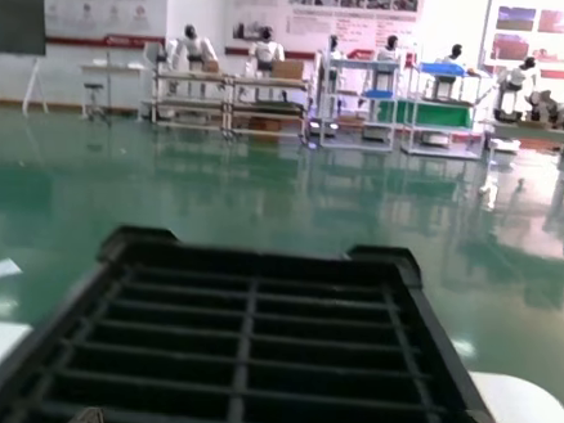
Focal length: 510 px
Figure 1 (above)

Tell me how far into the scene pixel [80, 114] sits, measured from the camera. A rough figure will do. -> 6.7 meters
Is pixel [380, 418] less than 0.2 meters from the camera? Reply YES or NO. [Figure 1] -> NO
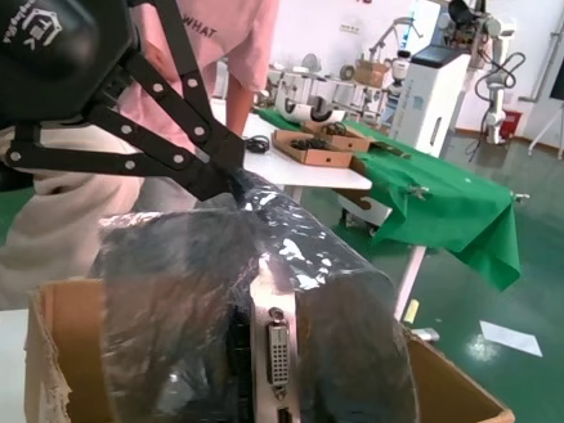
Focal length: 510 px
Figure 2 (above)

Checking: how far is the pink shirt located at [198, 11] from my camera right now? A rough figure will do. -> 1.0 meters
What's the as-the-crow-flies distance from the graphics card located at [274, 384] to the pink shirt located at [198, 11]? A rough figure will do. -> 1.0 meters
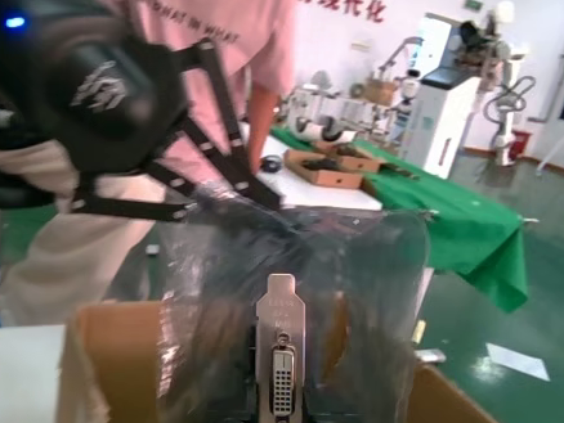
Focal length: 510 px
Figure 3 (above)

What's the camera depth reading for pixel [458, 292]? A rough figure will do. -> 3.0 meters
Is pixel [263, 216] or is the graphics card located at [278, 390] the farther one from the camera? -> pixel [263, 216]
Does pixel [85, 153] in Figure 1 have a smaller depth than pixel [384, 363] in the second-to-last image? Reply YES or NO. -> NO
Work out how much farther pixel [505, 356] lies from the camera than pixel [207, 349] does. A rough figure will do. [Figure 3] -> 2.2 meters
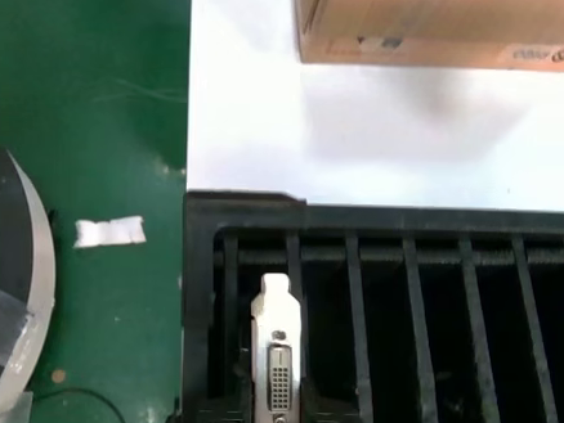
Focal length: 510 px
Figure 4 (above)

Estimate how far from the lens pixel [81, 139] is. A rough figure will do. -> 1.3 meters
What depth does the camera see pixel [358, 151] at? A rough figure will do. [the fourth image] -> 0.5 meters
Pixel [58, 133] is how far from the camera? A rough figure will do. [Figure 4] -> 1.3 meters
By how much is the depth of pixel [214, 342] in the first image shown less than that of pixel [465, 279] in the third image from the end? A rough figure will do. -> 2.4 meters
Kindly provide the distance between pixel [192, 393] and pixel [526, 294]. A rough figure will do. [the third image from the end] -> 3.1 meters
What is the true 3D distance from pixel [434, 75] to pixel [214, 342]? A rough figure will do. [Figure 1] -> 5.7 meters
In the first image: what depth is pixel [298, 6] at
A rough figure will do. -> 6.1 meters
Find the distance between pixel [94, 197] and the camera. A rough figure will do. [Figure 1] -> 3.6 meters
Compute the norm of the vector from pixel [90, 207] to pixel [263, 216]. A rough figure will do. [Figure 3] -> 0.1 meters
